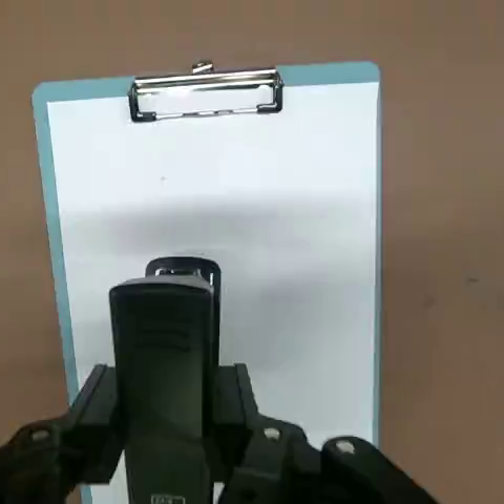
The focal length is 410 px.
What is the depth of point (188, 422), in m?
0.126
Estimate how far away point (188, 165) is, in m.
0.263
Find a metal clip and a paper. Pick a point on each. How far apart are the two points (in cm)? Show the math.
Metal clip: pixel (206, 92), depth ≈ 25.5 cm
Paper: pixel (278, 211), depth ≈ 26.8 cm
Gap in the image plane ≈ 8.8 cm
Depth gap = 26.8 − 25.5 = 1.3 cm
Total distance = √(gap in the image plane² + depth gap²) = √(8.8² + 1.3²) = 8.9 cm
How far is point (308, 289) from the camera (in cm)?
27.7
